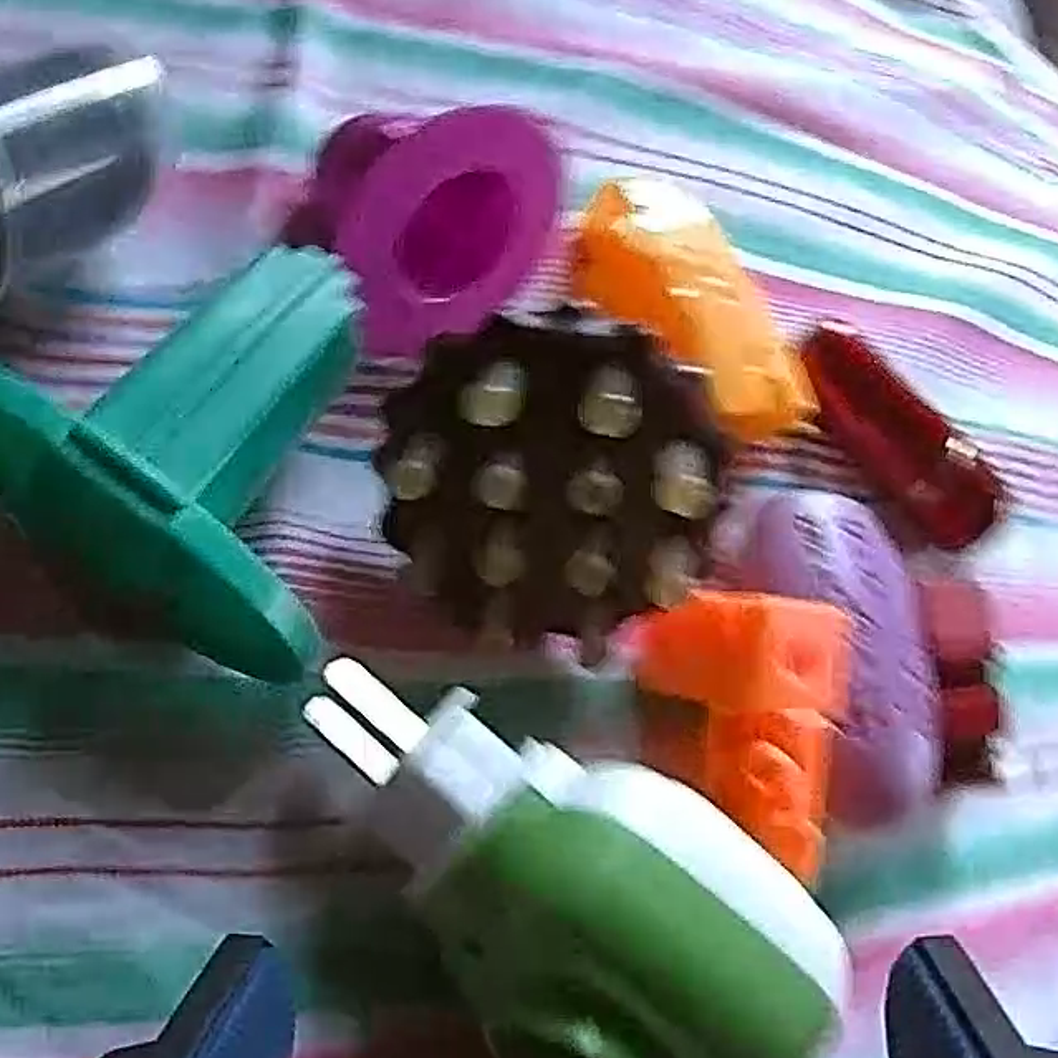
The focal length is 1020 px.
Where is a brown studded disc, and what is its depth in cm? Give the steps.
Position in the image: (550, 495)
Edges: (413, 575), (690, 373)
Size in the image = √((690 - 413)² + (575 - 373)²) = 343 px
True size ≈ 5.8 cm
Distance from the camera = focal length · true size / size in the image = 1020 · 5.8 / 343 = 17.2 cm
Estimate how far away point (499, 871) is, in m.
0.140
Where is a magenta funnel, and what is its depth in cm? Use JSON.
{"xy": [442, 222], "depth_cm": 19.1}
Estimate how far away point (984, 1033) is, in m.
0.093
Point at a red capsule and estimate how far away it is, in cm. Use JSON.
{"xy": [899, 437], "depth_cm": 24.6}
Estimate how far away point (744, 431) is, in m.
0.228
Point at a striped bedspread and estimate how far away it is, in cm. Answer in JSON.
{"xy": [610, 12], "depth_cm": 28.0}
